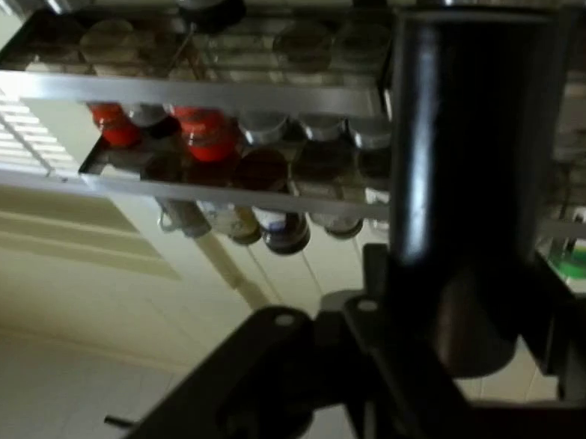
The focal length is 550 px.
What's the 3D distance the spot at pixel (293, 142) to the black bottle at (475, 138) (metres)? -> 0.395
Say how far the spot at pixel (85, 11) is from the spot at pixel (557, 59). Measure in metres. -> 0.442
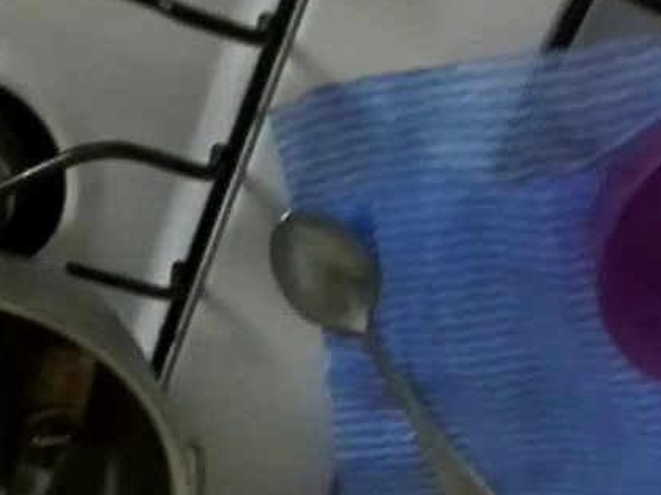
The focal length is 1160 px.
What's the 3D distance the blue cloth at (492, 421) to the spoon at (423, 413) (metres)? -> 0.031
Say how far the spot at pixel (357, 390) is from the spot at pixel (480, 423). Measure in metres. -> 0.056
